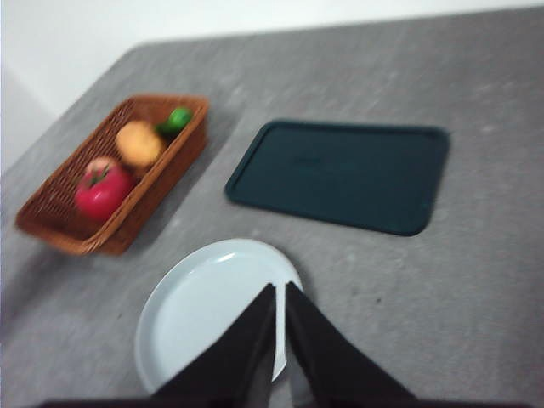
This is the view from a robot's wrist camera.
(1) If the hand keeps moving straight where it points, how far until the fingertips are level with the plate at pixel 205,292?
Solution: Roughly 26.6 centimeters.
(2) The plate at pixel 205,292, left of the hand or right of it?
Solution: Left.
